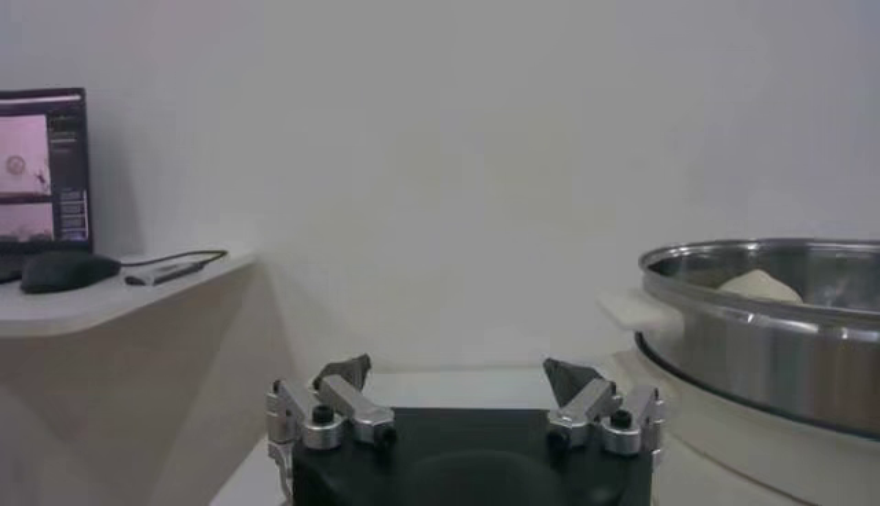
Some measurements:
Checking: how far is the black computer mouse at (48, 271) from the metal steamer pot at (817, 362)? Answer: 0.691 meters
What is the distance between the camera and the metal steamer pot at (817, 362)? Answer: 0.263 meters
